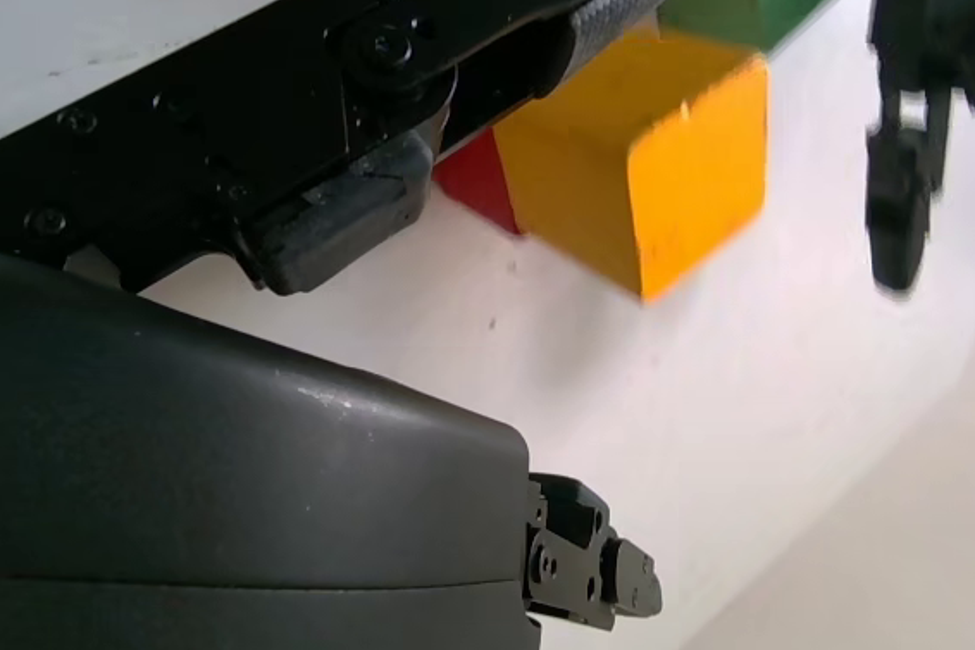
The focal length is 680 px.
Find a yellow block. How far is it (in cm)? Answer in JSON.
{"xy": [636, 168], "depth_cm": 13.6}
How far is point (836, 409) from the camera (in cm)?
54.3
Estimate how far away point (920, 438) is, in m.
0.694
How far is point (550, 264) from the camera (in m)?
0.276
